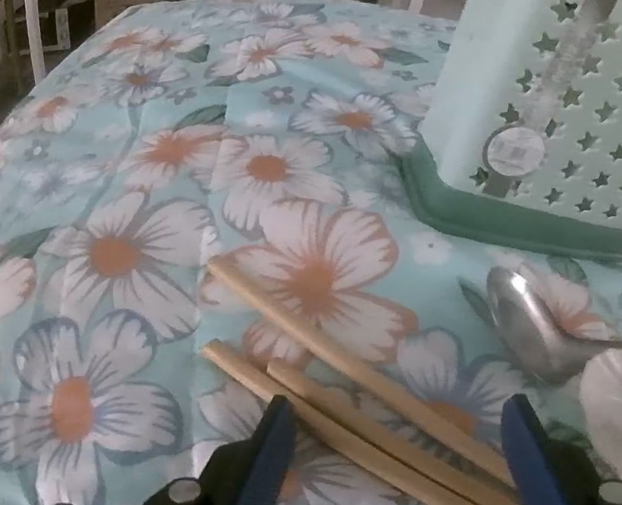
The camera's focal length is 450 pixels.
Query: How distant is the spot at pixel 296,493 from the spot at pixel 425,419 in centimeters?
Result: 4 cm.
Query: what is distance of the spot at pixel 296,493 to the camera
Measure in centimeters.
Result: 11 cm.
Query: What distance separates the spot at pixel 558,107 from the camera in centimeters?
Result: 15 cm.
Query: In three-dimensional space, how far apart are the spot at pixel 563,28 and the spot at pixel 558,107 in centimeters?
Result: 3 cm.
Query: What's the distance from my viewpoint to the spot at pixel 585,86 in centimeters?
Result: 14 cm.
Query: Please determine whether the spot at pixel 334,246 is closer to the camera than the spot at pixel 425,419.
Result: No.
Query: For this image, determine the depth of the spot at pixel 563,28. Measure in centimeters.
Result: 12 cm.
